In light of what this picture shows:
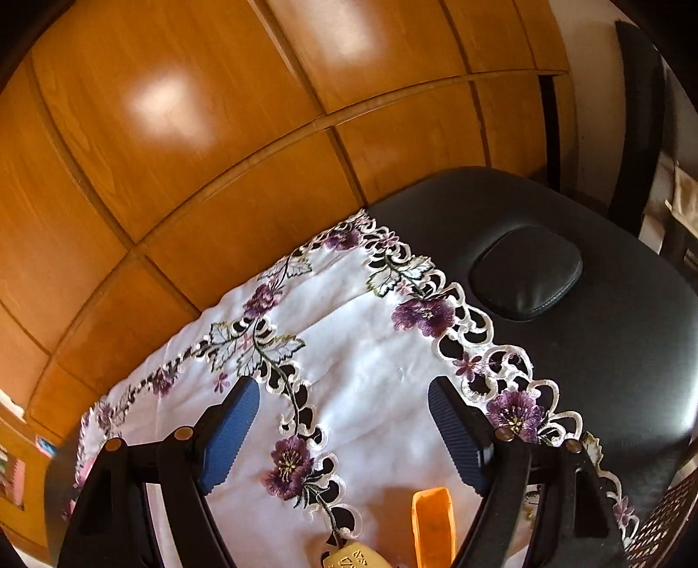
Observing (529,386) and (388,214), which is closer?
(529,386)

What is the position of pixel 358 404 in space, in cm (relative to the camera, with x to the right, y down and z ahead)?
(1.3, 8.4, 21.7)

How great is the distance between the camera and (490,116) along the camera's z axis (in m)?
0.462

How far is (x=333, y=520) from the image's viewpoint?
15.4 centimetres

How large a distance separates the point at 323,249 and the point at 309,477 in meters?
0.297

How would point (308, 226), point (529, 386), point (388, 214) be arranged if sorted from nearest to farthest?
point (529, 386), point (388, 214), point (308, 226)

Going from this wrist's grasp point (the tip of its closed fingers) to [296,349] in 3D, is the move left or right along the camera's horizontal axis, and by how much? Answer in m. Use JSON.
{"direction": "left", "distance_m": 0.051}

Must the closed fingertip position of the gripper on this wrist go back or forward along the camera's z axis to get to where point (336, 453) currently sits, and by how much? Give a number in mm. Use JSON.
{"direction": "forward", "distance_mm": 64}

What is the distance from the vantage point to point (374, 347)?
24.8 cm

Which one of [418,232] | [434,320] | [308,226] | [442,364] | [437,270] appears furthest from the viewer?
[308,226]

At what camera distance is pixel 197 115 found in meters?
0.277

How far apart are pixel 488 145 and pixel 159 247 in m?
0.749

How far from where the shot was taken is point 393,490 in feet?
0.520

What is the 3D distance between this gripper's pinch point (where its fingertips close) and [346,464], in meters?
0.104

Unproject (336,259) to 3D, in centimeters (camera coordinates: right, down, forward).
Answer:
(-0.9, -6.1, 35.7)

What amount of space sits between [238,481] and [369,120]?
54.5 centimetres

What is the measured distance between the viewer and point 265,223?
42.6 centimetres

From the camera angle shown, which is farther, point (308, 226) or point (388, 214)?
point (308, 226)

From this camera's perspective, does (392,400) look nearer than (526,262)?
Yes

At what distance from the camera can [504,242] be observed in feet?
0.899

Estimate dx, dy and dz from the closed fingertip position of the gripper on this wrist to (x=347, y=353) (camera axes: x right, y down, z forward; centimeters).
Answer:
(0.3, 1.0, 12.7)

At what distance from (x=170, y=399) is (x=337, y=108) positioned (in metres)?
0.516

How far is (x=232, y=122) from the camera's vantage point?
0.308 meters

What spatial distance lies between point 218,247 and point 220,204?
0.243ft

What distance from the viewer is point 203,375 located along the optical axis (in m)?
0.312

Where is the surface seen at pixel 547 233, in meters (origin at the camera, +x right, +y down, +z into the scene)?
(0.254, -0.088, 0.254)

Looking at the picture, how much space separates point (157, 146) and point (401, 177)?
0.440 m
